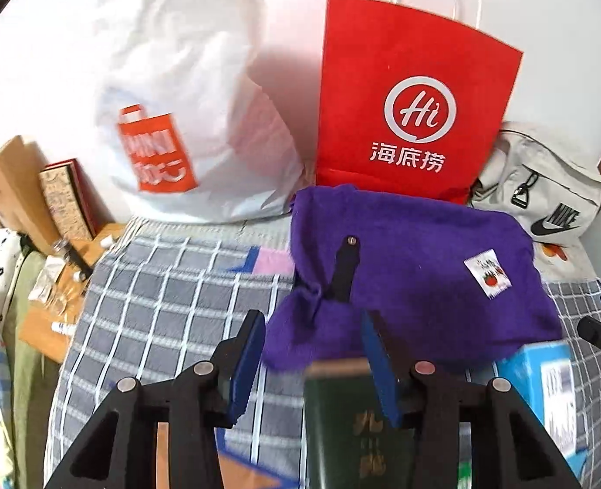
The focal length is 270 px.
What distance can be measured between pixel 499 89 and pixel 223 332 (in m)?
0.406

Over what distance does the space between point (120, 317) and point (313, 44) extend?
41.8 centimetres

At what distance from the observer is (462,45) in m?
0.180

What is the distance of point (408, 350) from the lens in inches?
3.21

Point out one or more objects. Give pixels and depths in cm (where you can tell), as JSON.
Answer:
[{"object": "purple towel", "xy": [410, 269], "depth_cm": 30.0}, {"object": "white plastic bag", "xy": [179, 121], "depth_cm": 19.4}, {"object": "dark green book", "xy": [357, 435], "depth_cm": 14.3}, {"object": "red paper bag", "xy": [414, 108], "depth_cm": 25.0}, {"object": "small white snack packet", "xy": [488, 271], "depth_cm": 29.4}, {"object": "wooden bedside shelf", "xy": [47, 322]}]

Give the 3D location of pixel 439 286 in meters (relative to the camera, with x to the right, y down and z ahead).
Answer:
(0.165, 0.049, 0.286)

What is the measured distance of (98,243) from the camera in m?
0.533

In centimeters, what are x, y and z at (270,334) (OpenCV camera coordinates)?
(-2.6, 7.6, 21.6)

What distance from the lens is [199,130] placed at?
203 millimetres

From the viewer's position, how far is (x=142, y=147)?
216 mm

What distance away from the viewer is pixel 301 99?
34.9cm

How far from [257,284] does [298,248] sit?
0.061 meters

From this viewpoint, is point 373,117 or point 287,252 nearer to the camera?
point 373,117

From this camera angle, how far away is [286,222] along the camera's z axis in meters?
0.346

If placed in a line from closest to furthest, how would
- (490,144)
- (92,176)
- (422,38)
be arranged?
(422,38), (490,144), (92,176)

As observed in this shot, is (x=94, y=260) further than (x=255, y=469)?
Yes

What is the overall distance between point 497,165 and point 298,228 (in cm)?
31.7

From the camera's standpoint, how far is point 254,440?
18.1cm
